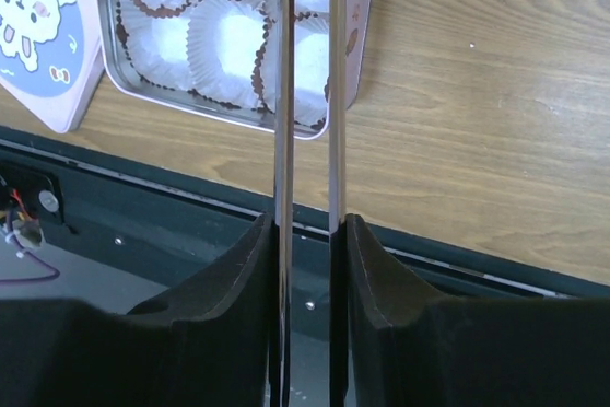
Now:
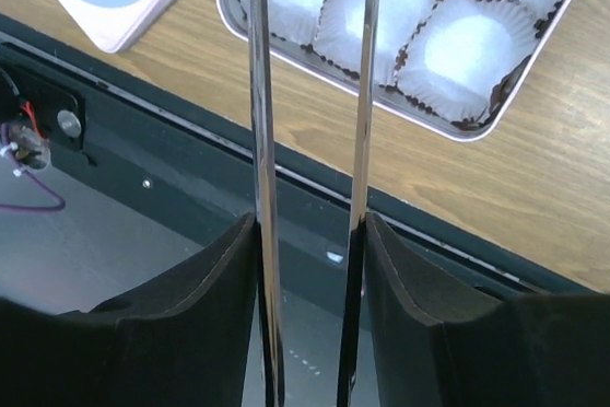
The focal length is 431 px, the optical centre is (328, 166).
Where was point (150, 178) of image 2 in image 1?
[120, 236]
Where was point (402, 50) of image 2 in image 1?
[255, 76]
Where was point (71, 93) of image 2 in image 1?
[46, 174]
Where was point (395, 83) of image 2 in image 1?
[263, 105]
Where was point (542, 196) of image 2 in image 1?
[425, 177]
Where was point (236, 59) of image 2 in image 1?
[156, 116]
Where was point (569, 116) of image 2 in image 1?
[418, 100]
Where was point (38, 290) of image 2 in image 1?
hidden
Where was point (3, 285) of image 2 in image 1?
hidden
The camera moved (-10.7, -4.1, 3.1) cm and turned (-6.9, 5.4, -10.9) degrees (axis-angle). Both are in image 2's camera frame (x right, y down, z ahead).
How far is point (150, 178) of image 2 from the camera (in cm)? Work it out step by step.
Match in image 1: (120, 236)
Lens distortion: small
Corrected for the turn = (120, 236) rotated by (6.9, -5.4, 10.9) degrees = (64, 140)
Shift in x = 64 − 150 = -86 px
Pixels from centre = 64 − 328 = -264 px
Depth = (focal length × move right − pixels from centre × move ahead) ÷ shift = (431 × (-10.7) − (-264) × 3.1) ÷ (-86) = (-4611.7 − (-818.4)) ÷ (-86) = -3793.3 ÷ (-86) = 44.1 cm
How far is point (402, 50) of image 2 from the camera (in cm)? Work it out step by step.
Match in image 1: (255, 76)
Lens distortion: small
Corrected for the turn = (255, 76) rotated by (6.9, -5.4, 10.9) degrees = (234, 1)
Shift in x = 234 − 402 = -168 px
Pixels from centre = 234 − 328 = -94 px
Depth = (focal length × move right − pixels from centre × move ahead) ÷ shift = (431 × (-10.7) − (-94) × 3.1) ÷ (-168) = (-4611.7 − (-291.4)) ÷ (-168) = -4320.3 ÷ (-168) = 25.7 cm
